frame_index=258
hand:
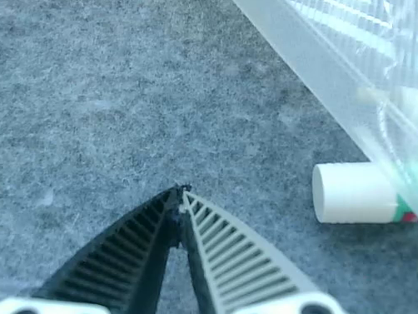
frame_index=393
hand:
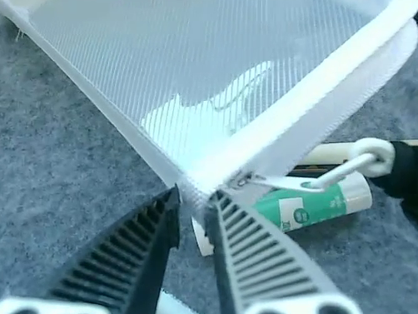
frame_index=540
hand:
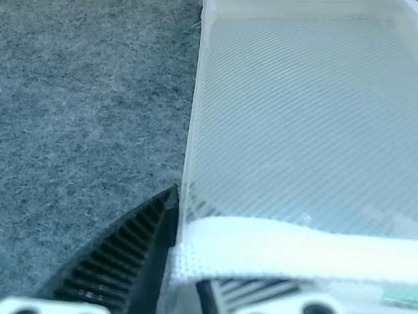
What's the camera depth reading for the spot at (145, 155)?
21.8 cm
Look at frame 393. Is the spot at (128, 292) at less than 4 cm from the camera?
no
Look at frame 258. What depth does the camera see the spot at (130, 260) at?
9.7 cm
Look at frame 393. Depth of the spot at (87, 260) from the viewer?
9.4 cm
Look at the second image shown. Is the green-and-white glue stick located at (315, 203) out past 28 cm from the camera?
no
